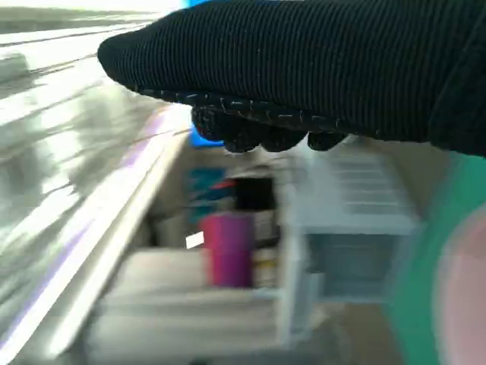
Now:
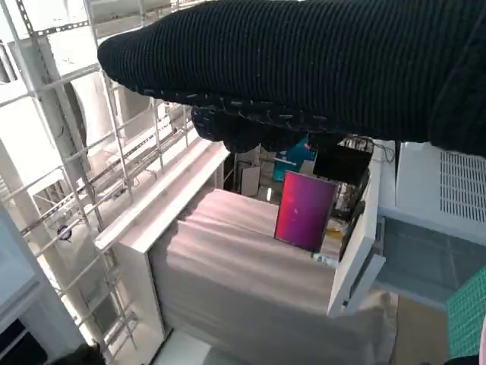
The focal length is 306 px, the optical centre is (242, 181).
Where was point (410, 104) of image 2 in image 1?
on the gripper
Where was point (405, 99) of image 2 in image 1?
on the gripper
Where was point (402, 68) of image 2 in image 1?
on the gripper
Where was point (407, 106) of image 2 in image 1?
on the gripper
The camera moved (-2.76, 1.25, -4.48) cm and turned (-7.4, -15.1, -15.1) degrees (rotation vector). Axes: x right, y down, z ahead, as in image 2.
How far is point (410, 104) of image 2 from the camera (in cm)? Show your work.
In image 1: it moves with the camera, so can't triangulate
Estimated depth ≈ 6.0 cm
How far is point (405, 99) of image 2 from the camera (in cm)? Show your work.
In image 1: it moves with the camera, so can't triangulate
Estimated depth ≈ 6.0 cm
